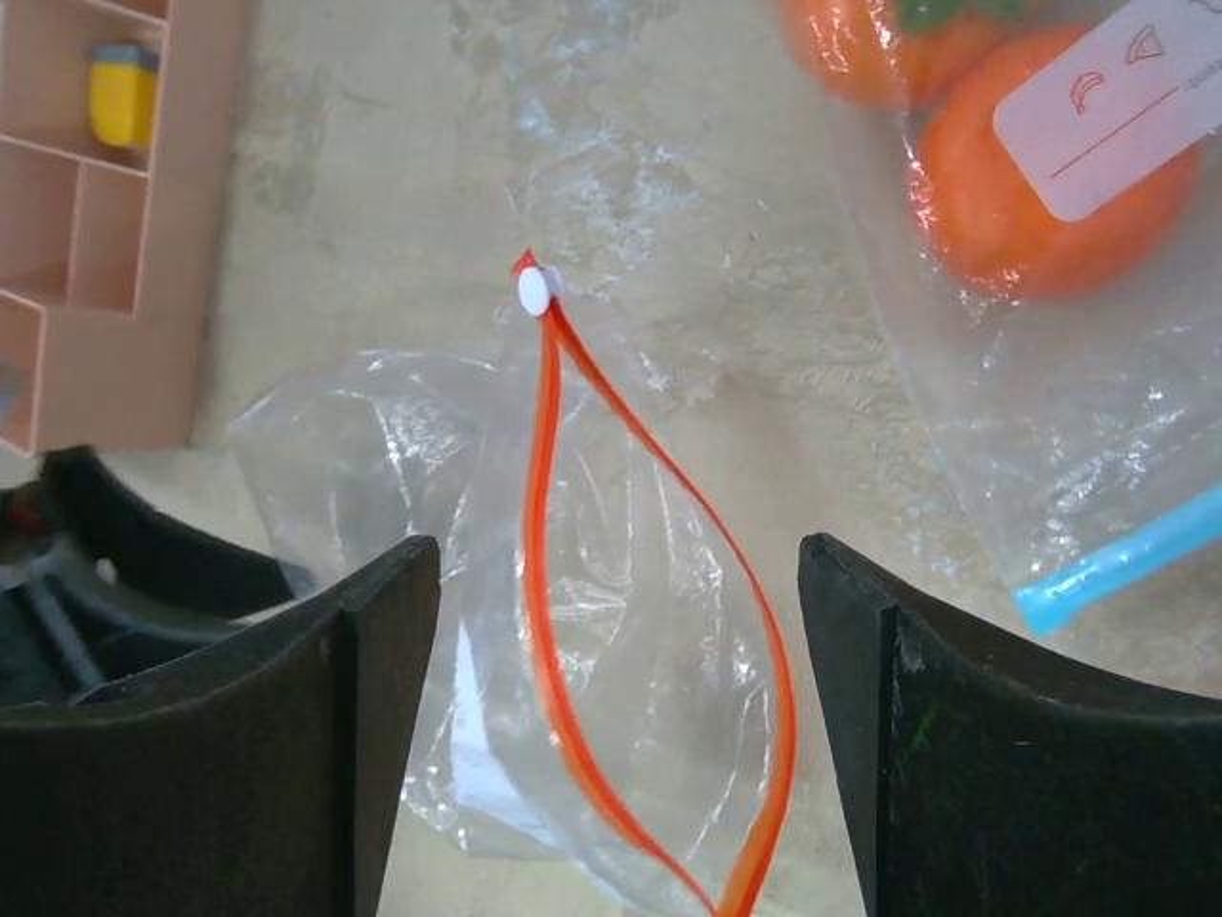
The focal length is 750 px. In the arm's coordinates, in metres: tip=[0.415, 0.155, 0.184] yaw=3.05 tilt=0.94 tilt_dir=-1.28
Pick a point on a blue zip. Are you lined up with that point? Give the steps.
Blue zip: pixel (1127, 574)
Going straight down, the gripper lands at: (816, 490)
Offset right in the image ≈ 0.102 m
Offset up in the image ≈ -0.021 m
Image right, in the arm's axes = (cos(yaw), sin(yaw)) = (cos(3.05), sin(3.05)) = (-0.996, 0.091)
Image up, in the arm's axes = (-sin(yaw), cos(yaw)) = (-0.091, -0.996)
Move = offset right × image right + offset up × image up = 0.102 × (-0.996, 0.091) + (-0.021) × (-0.091, -0.996) = (-0.100, 0.030) m
Goal = tip + move = (0.415, 0.155) + (-0.100, 0.030) = (0.315, 0.185) m
Distance to move = √((-0.100)² + 0.030²) = 0.104 m
Lined up (within 0.02 m)? 0.104 ≥ 0.02, so no
